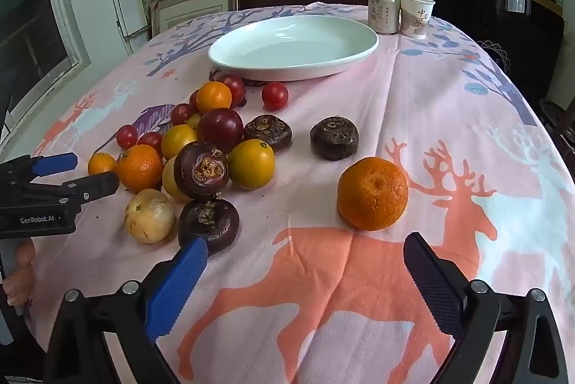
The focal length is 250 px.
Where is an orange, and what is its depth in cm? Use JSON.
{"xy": [372, 198], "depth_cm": 13.5}
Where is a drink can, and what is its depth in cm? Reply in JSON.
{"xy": [383, 19], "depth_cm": 39.4}
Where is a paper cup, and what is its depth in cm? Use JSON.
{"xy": [416, 10], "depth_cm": 35.3}
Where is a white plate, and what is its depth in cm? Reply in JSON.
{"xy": [297, 47], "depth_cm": 36.6}
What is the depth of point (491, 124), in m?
0.22
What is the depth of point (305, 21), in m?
0.41
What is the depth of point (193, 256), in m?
0.09
